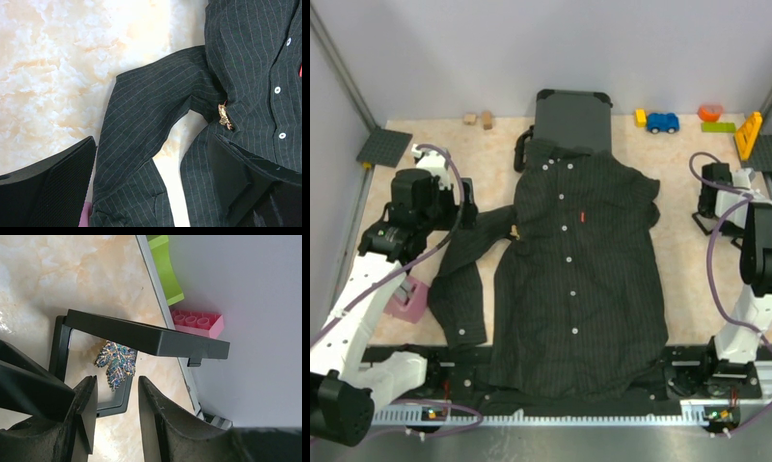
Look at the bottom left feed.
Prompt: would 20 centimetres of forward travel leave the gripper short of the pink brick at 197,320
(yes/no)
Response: no

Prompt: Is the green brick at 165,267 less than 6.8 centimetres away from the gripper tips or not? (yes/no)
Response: no

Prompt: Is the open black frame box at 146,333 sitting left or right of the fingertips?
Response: right

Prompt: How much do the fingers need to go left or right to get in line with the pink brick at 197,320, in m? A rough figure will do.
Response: 0.10 to the right

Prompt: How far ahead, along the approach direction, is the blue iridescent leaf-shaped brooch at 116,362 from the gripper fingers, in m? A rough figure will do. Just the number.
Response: 0.02

